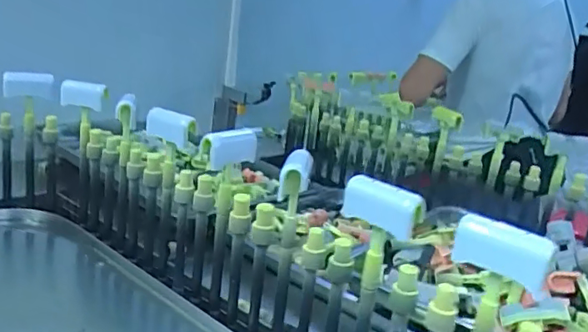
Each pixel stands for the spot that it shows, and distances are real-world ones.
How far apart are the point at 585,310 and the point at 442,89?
101.7 centimetres

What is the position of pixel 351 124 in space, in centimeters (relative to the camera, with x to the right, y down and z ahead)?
(14.1, -10.0, 131.5)

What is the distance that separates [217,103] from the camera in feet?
4.969

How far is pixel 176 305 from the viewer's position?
28.32 inches

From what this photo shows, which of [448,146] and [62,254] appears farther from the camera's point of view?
[448,146]

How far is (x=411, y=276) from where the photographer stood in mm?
496

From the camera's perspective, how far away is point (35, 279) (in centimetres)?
87.3

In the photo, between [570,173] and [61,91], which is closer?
[61,91]

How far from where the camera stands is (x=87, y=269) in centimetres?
82.7

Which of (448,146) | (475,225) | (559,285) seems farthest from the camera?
(448,146)

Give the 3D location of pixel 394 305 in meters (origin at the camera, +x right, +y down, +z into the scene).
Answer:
(0.094, 0.130, 0.503)

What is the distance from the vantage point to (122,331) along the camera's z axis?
76.0cm

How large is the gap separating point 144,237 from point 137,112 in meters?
0.219

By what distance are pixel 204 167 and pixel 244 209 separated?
3.19 inches

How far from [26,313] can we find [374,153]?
2.707ft

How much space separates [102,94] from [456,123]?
653 mm

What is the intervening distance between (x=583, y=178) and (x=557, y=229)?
0.280 m

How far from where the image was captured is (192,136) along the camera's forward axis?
663 mm

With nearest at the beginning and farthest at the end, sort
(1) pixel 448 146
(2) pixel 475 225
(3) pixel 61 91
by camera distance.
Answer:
(2) pixel 475 225
(3) pixel 61 91
(1) pixel 448 146

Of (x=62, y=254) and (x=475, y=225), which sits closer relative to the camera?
(x=475, y=225)

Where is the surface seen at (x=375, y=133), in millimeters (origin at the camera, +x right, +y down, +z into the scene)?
(187, -74, 1244)

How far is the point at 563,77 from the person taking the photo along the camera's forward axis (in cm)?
135.0

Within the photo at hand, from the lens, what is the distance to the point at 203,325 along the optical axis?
0.690 m
